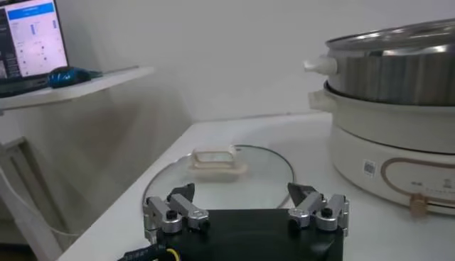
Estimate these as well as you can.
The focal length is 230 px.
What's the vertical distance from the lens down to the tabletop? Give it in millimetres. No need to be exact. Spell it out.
two hundred fifty-one millimetres
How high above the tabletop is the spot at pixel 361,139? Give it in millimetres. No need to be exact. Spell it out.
ninety-one millimetres
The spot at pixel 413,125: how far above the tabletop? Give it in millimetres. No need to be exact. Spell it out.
one hundred twenty-seven millimetres
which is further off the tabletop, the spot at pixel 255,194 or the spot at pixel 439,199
the spot at pixel 439,199
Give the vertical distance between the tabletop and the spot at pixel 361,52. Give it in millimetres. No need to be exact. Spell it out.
two hundred ten millimetres
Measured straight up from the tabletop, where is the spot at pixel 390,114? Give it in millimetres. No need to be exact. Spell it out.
one hundred thirty-seven millimetres
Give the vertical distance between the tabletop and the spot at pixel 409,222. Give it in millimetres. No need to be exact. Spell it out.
zero millimetres
